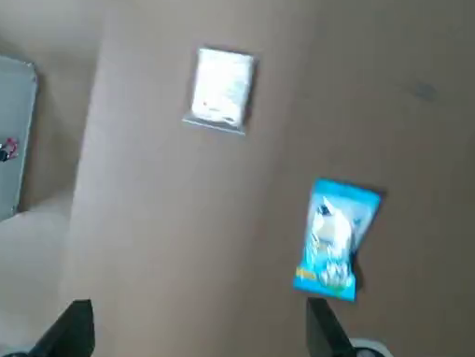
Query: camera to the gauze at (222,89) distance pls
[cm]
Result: 51.7
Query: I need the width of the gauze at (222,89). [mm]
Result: 91
